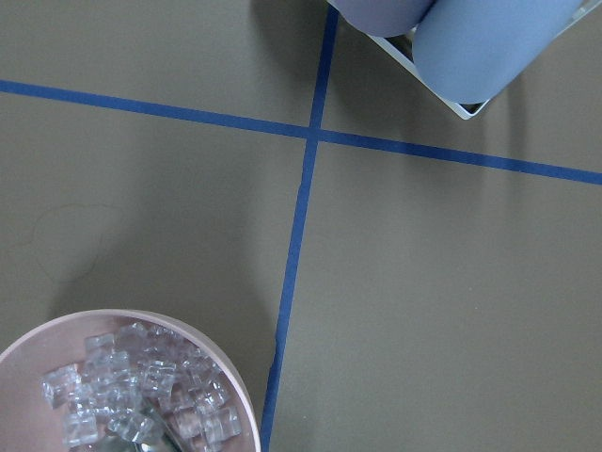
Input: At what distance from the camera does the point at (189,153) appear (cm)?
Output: 37.9 cm
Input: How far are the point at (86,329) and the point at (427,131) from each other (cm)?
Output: 32.0 cm
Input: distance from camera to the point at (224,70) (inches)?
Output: 14.9 in
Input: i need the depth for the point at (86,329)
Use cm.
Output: 33.1 cm
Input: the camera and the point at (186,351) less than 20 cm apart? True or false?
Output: false
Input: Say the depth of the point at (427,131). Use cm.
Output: 37.8 cm
